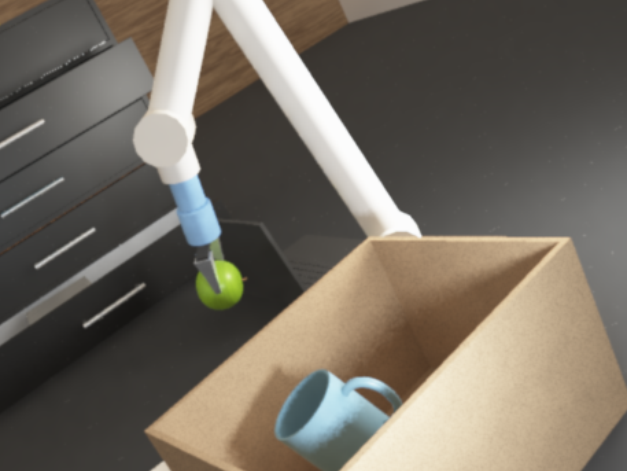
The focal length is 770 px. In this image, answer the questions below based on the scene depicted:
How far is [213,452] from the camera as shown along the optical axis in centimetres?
88.8

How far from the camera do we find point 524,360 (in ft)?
2.529

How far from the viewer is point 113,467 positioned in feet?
4.114

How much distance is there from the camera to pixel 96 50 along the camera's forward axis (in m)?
1.873

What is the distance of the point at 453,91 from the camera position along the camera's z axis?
2337mm

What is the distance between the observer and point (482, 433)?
73.3 cm

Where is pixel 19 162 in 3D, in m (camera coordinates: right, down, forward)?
(-0.642, -0.160, 1.646)

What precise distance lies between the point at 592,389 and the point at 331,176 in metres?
0.522

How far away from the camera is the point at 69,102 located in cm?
169.5

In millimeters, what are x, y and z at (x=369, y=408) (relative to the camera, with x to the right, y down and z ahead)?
(58, 179, 800)

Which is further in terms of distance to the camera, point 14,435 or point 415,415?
point 14,435

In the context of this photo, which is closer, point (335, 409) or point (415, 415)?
point (415, 415)

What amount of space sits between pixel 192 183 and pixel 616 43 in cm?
134.2

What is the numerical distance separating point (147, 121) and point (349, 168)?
31.3cm

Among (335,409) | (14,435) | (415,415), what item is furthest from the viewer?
(14,435)

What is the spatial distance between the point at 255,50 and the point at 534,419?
0.644 meters

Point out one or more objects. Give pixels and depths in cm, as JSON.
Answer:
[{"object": "mug", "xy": [332, 420], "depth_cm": 76.4}]

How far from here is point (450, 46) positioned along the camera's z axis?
9.446 ft
